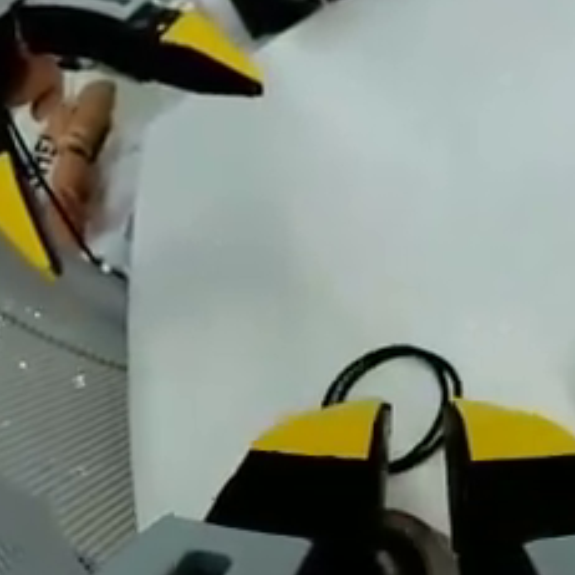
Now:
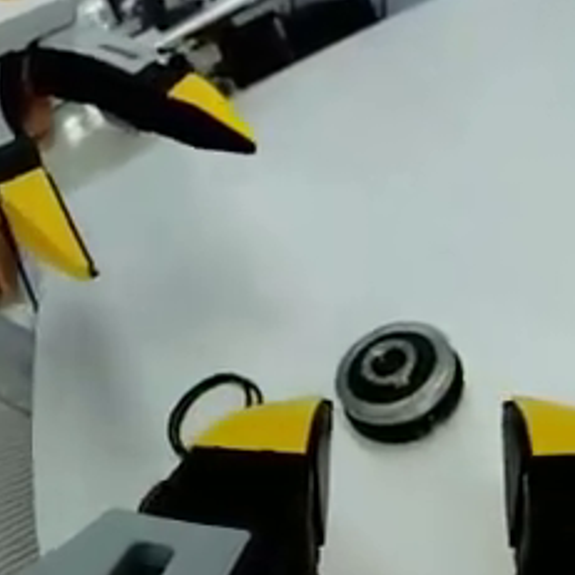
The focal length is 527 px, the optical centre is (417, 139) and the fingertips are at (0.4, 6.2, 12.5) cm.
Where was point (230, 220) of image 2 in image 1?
[317, 149]
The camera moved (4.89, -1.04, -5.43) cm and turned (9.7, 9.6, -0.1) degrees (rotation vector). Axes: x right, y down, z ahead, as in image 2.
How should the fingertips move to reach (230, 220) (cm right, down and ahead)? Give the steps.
In image 1: (317, 149)
Lens distortion: too large to triangulate
Estimated depth ≈ 33.3 cm
Right of the camera ≈ -12.5 cm
Down from the camera ≈ 5.4 cm
Offset = (right, down, depth) - fingertips = (-12.5, 5.4, 33.3) - (0.4, 6.2, 12.5) = (-12.9, -0.8, 20.8) cm
Would the fingertips close on that exact spot? no
